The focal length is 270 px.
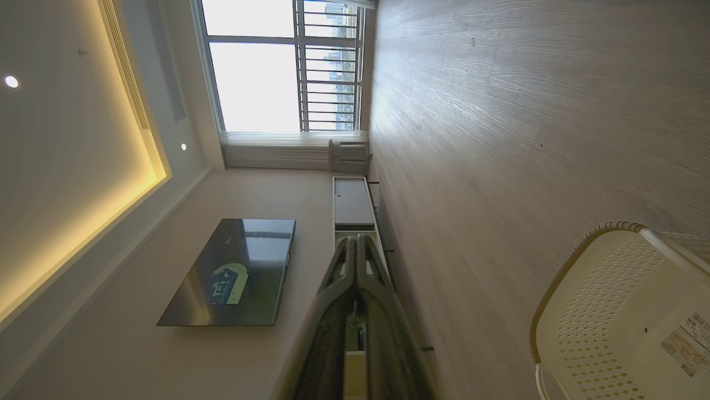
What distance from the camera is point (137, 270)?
215.7 centimetres

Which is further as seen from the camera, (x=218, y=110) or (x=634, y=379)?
(x=218, y=110)

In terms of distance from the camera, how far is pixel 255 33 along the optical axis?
10.747 feet

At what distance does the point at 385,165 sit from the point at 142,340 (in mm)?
2211

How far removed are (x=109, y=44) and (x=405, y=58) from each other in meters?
2.48

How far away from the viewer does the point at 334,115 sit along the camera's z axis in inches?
150.23

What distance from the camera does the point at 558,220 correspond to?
606 mm

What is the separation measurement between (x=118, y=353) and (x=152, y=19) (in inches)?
113.94

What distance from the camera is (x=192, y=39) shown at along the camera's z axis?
116.06 inches

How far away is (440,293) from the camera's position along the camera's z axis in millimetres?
1332

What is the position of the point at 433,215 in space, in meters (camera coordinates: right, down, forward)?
(0.403, 0.085, 1.390)

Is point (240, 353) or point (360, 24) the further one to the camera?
point (360, 24)

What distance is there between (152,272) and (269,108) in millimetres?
2466

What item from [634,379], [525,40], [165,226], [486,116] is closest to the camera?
[634,379]

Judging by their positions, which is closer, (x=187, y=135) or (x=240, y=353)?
(x=240, y=353)

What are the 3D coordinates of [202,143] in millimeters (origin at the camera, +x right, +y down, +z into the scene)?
(-1964, -721, 3531)

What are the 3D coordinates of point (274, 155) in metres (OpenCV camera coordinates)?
(-1.092, -0.600, 3.745)

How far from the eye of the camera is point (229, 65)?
3.44 metres

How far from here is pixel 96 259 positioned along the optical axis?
2.06 metres

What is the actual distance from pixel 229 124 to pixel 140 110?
137.5 centimetres

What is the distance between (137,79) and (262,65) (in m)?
1.47

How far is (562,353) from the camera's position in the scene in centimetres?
42.8

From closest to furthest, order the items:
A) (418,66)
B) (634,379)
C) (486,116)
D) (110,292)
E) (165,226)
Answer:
(634,379) → (486,116) → (418,66) → (110,292) → (165,226)
